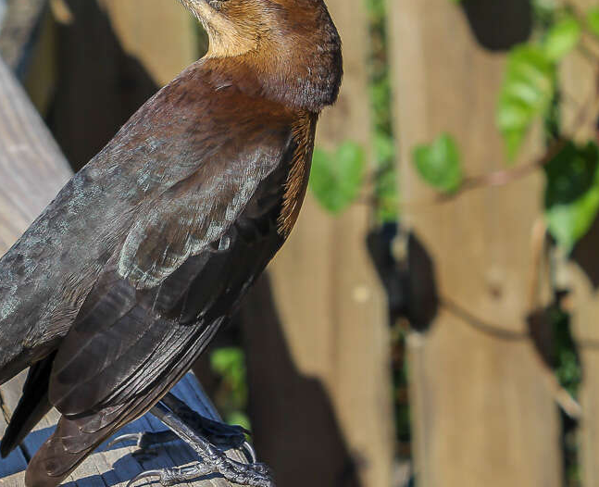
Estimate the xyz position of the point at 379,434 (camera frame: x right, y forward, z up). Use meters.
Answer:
(0.23, 3.69, -0.56)

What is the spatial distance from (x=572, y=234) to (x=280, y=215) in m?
1.49

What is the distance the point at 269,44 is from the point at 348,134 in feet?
3.88

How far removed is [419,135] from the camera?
351 cm

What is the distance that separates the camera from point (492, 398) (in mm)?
3683

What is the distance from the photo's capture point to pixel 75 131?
11.7 feet

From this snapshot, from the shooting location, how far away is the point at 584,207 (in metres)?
3.38

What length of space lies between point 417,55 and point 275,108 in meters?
1.33

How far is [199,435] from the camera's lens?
6.06 feet

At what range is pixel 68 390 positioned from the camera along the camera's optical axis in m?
1.75

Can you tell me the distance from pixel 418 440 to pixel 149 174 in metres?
1.92

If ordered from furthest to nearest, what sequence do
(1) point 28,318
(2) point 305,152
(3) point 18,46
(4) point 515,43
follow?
(4) point 515,43 > (3) point 18,46 > (2) point 305,152 > (1) point 28,318

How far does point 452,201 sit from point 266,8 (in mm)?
1346

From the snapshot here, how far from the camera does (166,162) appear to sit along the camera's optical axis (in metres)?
2.03

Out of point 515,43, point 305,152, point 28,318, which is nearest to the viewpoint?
point 28,318

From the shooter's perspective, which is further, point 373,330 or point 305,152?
point 373,330

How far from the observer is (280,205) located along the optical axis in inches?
82.8

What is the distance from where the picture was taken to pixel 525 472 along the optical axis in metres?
3.73

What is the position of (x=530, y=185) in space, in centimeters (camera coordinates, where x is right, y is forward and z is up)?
(66, 357, 17)

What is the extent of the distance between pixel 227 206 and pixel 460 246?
65.5 inches

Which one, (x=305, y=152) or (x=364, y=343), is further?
(x=364, y=343)

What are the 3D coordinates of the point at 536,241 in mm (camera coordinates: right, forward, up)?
(671, 3562, 8)

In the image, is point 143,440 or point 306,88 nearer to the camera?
point 143,440
